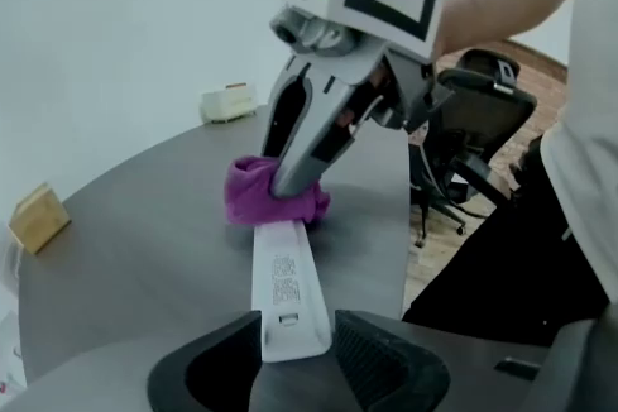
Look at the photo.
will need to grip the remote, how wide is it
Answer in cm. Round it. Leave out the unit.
5
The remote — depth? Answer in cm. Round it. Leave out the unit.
12
